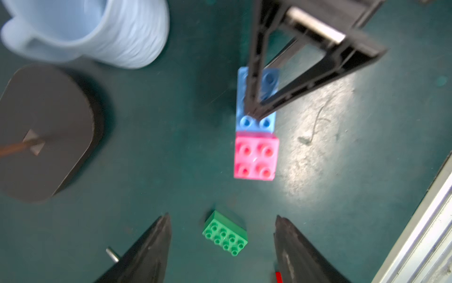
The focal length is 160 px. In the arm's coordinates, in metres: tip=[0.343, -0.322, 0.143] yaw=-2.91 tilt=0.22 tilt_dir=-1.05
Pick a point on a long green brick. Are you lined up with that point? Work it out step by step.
Long green brick: pixel (223, 232)
Going straight down, the gripper lands at: (230, 151)
Error right in the image ≈ -0.008 m
Error up in the image ≈ -0.114 m
Image right, in the arm's axes = (cos(yaw), sin(yaw)) = (cos(-2.91), sin(-2.91)) = (-0.973, -0.230)
Image up, in the arm's axes = (-sin(yaw), cos(yaw)) = (0.230, -0.973)
Move = error right · image right + error up · image up = -0.008 · (-0.973, -0.230) + (-0.114) · (0.230, -0.973) = (-0.018, 0.113) m
New position = tip + move = (0.343, -0.322) + (-0.018, 0.113) = (0.325, -0.209) m
Length of the move = √((-0.018)² + 0.113²) = 0.114 m
Lined up (within 0.02 m)? 0.114 ≥ 0.02, so no
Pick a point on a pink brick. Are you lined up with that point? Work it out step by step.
Pink brick: pixel (256, 145)
Going straight down, the gripper lands at: (230, 151)
Error right in the image ≈ 0.023 m
Error up in the image ≈ 0.037 m
Image right, in the arm's axes = (cos(yaw), sin(yaw)) = (cos(-2.91), sin(-2.91)) = (-0.973, -0.230)
Image up, in the arm's axes = (-sin(yaw), cos(yaw)) = (0.230, -0.973)
Move = error right · image right + error up · image up = 0.023 · (-0.973, -0.230) + 0.037 · (0.230, -0.973) = (-0.014, -0.041) m
New position = tip + move = (0.343, -0.322) + (-0.014, -0.041) = (0.329, -0.363) m
Length of the move = √((-0.014)² + (-0.041)²) = 0.043 m
Lined up (within 0.02 m)? 0.043 ≥ 0.02, so no
